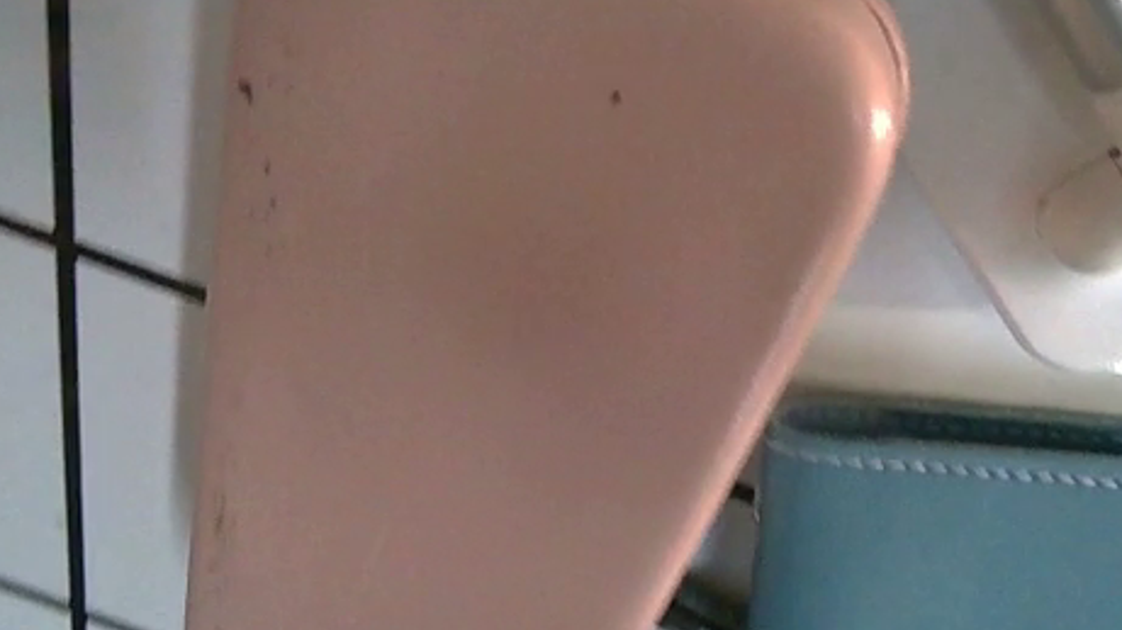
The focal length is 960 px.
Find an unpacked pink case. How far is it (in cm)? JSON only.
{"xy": [526, 317], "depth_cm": 10.8}
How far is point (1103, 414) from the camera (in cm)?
14.5
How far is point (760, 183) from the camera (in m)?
0.09
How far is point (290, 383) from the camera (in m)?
0.12
